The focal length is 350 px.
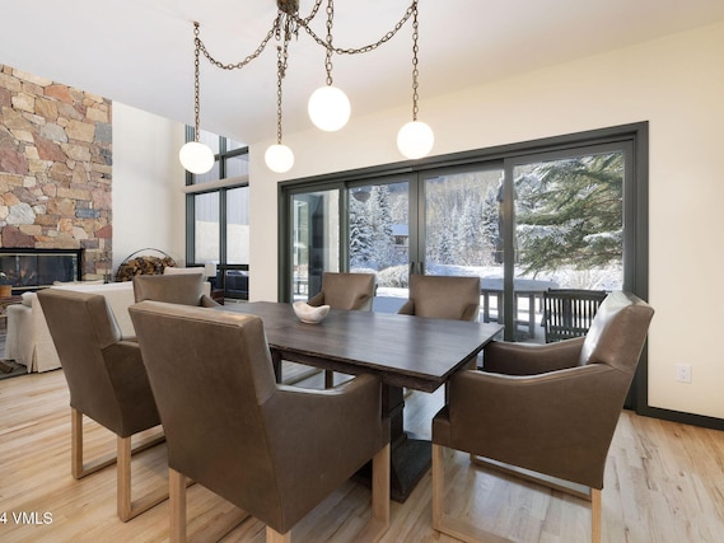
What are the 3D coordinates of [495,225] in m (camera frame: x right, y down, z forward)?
(1.23, -0.42, 3.20)

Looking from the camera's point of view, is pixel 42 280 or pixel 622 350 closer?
pixel 622 350

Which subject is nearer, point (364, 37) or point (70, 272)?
point (364, 37)

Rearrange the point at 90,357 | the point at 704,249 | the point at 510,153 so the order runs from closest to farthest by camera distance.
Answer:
the point at 90,357, the point at 704,249, the point at 510,153

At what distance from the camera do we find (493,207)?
3.22 meters

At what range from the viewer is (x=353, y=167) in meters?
3.86

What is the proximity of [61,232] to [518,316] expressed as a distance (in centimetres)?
678

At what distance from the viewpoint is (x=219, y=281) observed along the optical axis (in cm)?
655

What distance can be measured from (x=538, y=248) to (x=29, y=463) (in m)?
3.65

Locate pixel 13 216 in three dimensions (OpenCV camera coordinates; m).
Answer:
(-5.06, -0.80, 5.18)

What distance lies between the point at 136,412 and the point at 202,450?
63cm

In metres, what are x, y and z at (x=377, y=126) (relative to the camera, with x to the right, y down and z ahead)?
(0.16, -1.52, 3.67)

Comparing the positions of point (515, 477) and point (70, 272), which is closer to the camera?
point (515, 477)

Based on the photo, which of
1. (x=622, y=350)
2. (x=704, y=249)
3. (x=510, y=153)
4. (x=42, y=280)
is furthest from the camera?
(x=42, y=280)

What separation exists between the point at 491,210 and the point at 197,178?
20.3 feet

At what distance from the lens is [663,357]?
2.40 metres

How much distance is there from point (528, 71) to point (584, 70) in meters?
0.40

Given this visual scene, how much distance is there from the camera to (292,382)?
10.1 ft

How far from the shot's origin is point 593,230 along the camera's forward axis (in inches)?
108

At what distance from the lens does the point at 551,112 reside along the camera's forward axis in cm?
276

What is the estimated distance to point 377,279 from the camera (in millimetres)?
3964

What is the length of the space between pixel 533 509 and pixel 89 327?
200 centimetres

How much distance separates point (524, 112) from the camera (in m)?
2.88
